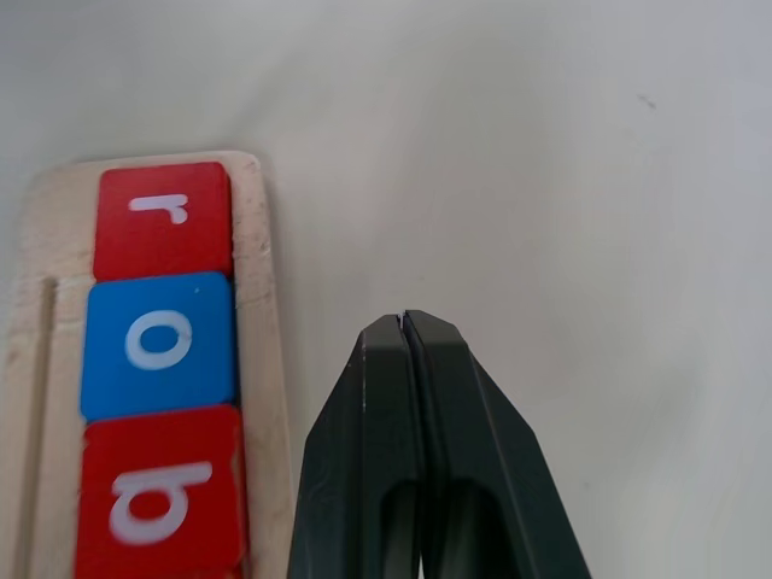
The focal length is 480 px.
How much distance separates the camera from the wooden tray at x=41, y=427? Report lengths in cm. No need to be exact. The depth of the wooden tray at x=41, y=427 is 10cm.
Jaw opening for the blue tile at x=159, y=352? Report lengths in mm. The width of the blue tile at x=159, y=352 is 31mm.
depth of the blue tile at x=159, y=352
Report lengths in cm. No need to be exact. Relative to the camera, the blue tile at x=159, y=352 sits at a depth of 10cm.
